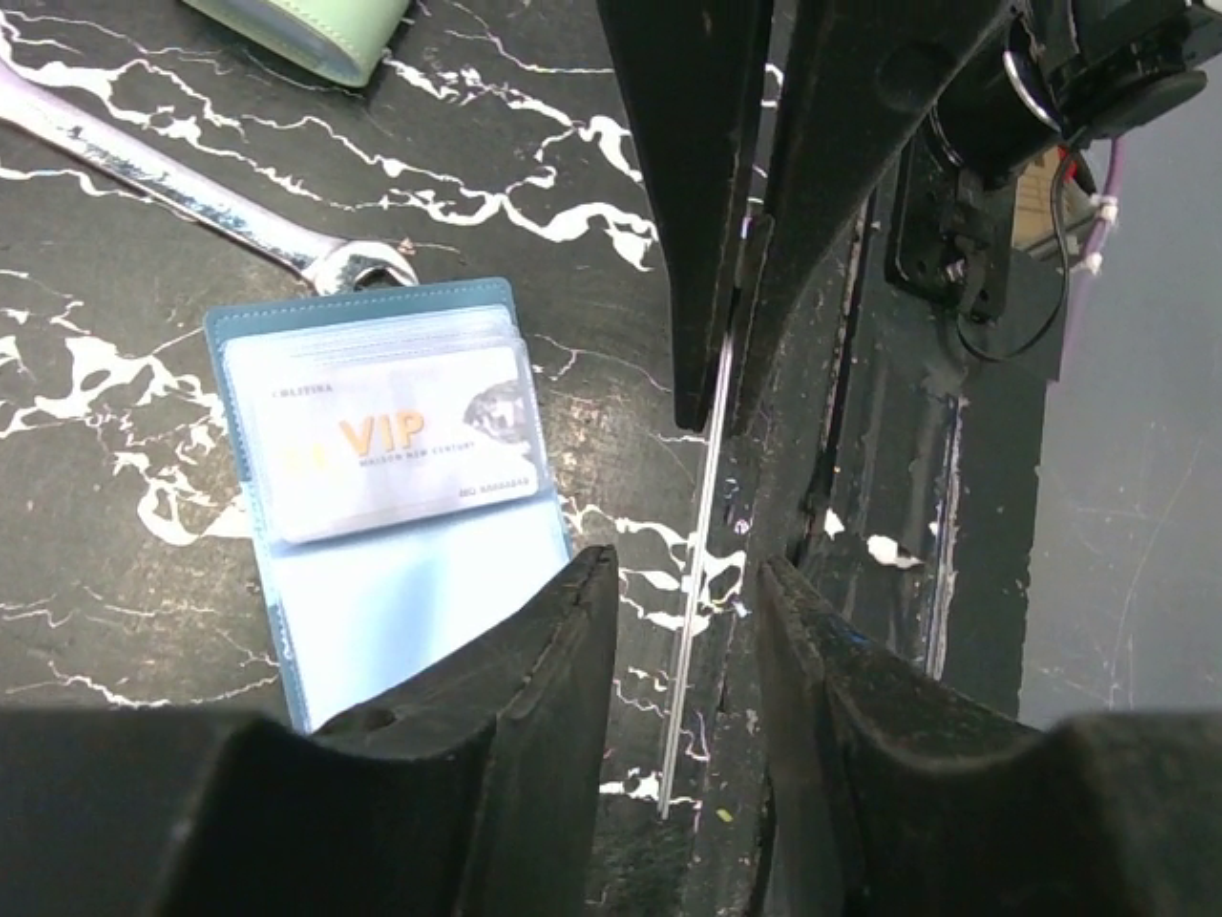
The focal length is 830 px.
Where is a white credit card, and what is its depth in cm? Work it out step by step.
Location: (392, 444)
Edge pixels: (253, 460), (534, 404)
Size in pixels = √((534 - 253)² + (460 - 404)²) = 287 px
Actual size ≈ 9.3 cm
Distance from the camera = focal length × actual size / size in pixels = 830 × 9.3 / 287 = 26.9 cm
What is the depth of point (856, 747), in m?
0.061
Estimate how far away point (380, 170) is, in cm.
31.1
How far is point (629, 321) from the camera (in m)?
0.342
